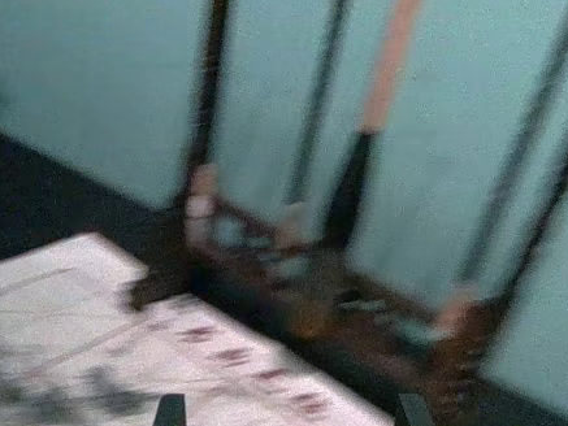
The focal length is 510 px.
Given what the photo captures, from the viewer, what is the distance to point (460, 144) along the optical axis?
1.346 ft

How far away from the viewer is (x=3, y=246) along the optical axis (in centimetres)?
47.0

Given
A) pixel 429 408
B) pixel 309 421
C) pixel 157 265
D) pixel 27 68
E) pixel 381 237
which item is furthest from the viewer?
pixel 27 68

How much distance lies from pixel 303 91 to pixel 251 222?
0.157m

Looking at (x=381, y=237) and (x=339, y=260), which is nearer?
(x=339, y=260)

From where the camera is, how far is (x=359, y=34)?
0.436m

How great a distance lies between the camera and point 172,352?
38.1 centimetres

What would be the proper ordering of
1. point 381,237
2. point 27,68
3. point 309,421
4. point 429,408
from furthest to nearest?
point 27,68 → point 381,237 → point 309,421 → point 429,408

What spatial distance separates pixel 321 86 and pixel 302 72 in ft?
0.551

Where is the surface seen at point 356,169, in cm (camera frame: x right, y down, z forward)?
(4.1, -2.4, 29.6)

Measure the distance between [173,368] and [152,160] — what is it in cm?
29.6

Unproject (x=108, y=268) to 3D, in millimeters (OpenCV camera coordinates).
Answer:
(-163, 52, 469)

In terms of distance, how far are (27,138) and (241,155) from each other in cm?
37.3

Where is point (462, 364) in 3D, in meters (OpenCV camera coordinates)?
(0.101, 0.086, 0.289)

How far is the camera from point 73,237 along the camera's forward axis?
0.509 metres

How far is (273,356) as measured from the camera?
15.64 inches

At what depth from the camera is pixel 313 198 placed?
489 mm

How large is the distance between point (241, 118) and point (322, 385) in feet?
0.898

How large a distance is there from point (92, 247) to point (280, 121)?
22.0 cm

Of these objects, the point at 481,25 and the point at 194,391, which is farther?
the point at 481,25

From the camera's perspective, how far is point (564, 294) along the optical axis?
38.8 centimetres

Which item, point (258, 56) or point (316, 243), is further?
point (258, 56)

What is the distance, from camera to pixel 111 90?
605mm
